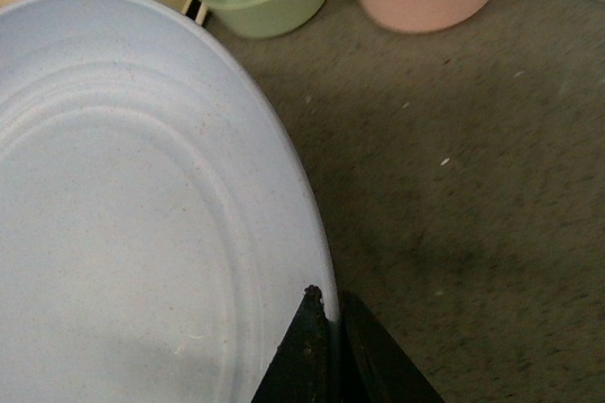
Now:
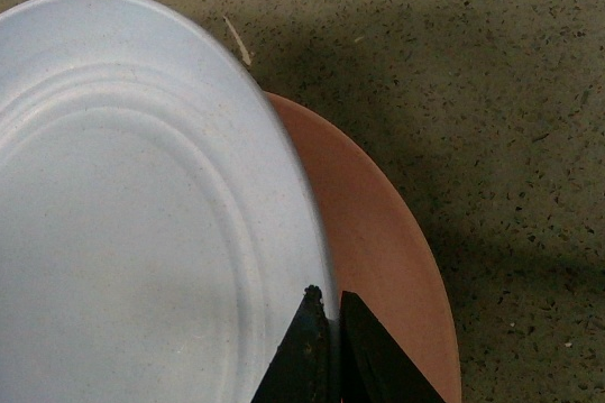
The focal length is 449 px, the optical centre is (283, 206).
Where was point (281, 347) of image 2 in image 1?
on the gripper
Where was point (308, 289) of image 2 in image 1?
on the gripper
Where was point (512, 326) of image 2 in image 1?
hidden
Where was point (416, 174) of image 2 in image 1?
hidden
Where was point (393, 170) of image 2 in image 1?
hidden
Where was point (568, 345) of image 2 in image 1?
out of view
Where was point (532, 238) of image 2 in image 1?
hidden
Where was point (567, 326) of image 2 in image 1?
hidden
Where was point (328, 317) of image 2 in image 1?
on the gripper
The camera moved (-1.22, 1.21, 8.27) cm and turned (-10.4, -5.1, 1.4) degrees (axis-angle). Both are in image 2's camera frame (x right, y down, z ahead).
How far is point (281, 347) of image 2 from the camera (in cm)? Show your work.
Match in image 1: it moves with the camera, so can't triangulate
Depth by eye ~ 8.0 cm
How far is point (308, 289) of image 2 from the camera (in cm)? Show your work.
Match in image 1: it moves with the camera, so can't triangulate
Depth by eye ~ 9.9 cm
